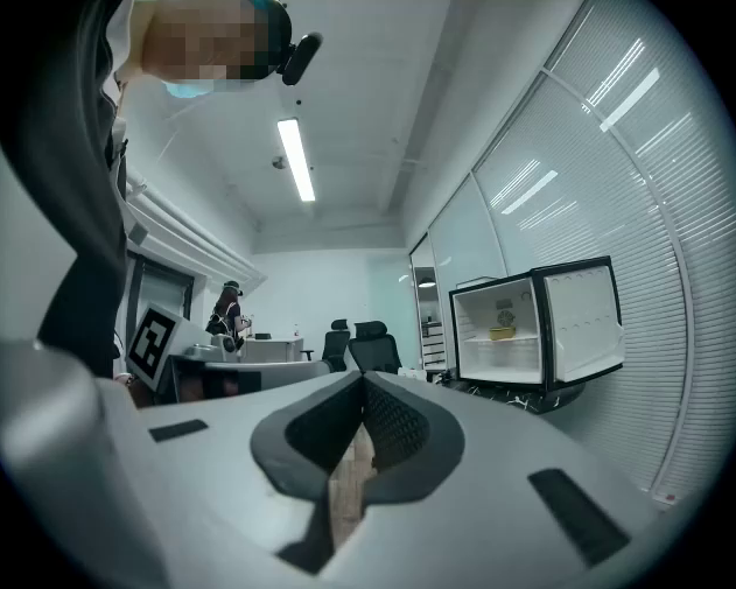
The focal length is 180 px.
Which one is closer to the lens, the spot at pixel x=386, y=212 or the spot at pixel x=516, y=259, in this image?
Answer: The spot at pixel x=516, y=259.
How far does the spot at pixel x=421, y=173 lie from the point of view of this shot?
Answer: 2.27 meters.
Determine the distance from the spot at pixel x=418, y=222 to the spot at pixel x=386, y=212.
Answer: 1.05 meters.
